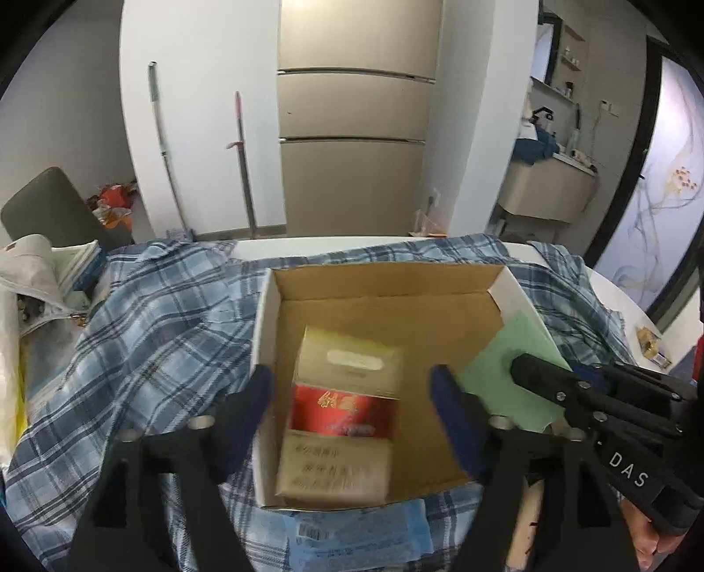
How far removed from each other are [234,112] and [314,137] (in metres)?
0.635

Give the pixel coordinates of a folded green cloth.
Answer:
[505, 376]

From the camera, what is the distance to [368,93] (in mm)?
693

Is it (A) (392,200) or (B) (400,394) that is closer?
(B) (400,394)

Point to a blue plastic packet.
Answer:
(352, 537)

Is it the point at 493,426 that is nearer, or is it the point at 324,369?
the point at 493,426

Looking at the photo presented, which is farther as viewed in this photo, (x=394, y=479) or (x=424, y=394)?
(x=424, y=394)

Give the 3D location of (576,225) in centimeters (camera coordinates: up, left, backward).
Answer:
(52.8, -166.0, -143.1)

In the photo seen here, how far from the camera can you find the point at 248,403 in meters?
0.083

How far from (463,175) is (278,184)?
3.147 ft

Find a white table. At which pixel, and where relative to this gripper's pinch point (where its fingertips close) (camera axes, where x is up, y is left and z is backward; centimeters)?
(317,244), offset (9.9, 4.2, -19.8)

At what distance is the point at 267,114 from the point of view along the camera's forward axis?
106.9 centimetres

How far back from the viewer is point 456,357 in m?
0.221

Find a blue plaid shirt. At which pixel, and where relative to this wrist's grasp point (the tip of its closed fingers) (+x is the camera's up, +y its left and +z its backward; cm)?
(167, 317), offset (1.7, 16.5, -7.0)

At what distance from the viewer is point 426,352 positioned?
0.223m

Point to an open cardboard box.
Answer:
[387,281]

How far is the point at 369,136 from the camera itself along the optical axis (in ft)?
2.662

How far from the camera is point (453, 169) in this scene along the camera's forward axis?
3.668 feet

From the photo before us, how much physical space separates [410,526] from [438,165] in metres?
1.465

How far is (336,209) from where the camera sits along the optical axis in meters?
1.009

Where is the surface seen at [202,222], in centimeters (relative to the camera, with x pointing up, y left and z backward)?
(45.4, 91.7, -143.4)

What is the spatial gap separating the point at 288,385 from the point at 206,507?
15.3cm

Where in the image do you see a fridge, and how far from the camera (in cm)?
(352, 115), 74.6 cm
